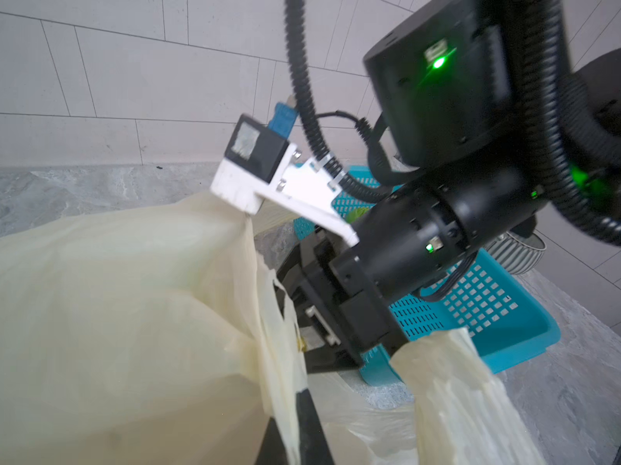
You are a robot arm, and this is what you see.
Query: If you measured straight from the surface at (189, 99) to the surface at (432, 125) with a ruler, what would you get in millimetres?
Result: About 527 millimeters.
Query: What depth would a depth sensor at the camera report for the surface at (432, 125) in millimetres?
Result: About 131 millimeters.
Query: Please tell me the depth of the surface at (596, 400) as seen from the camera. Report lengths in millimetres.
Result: About 421 millimeters.
